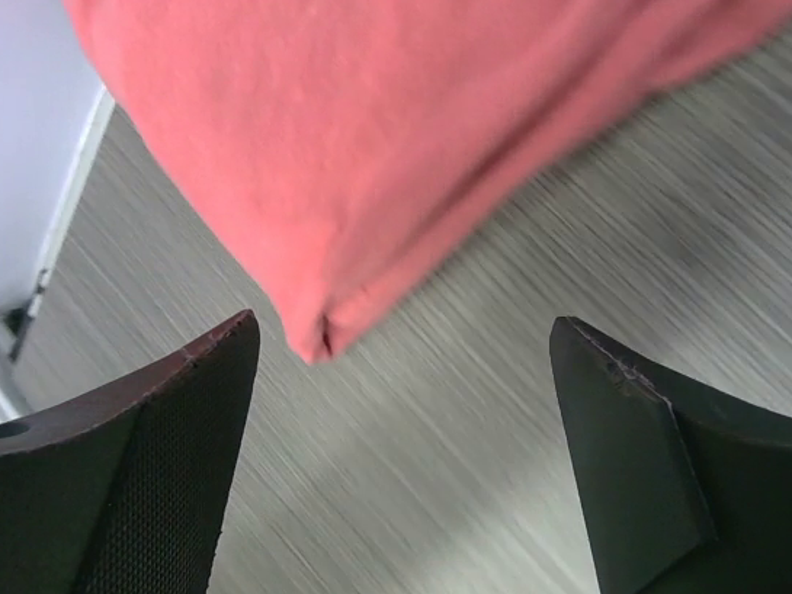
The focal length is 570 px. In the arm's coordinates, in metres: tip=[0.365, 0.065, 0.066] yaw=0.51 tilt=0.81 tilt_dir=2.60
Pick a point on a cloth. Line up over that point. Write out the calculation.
Cloth: pixel (345, 80)
Where the gripper would land: (483, 287)
Offset right in the image ≈ -0.037 m
Offset up in the image ≈ 0.068 m
Image right, in the arm's axes = (cos(yaw), sin(yaw)) = (cos(0.51), sin(0.51)) = (0.873, 0.488)
Image up, in the arm's axes = (-sin(yaw), cos(yaw)) = (-0.488, 0.873)
Move = offset right · image right + offset up · image up = -0.037 · (0.873, 0.488) + 0.068 · (-0.488, 0.873) = (-0.065, 0.041) m
Goal = tip + move = (0.365, 0.065) + (-0.065, 0.041) = (0.300, 0.106) m
Distance to move = √((-0.065)² + 0.041²) = 0.077 m
Lined up before moving (within 0.02 m)? 0.077 ≥ 0.02, so no
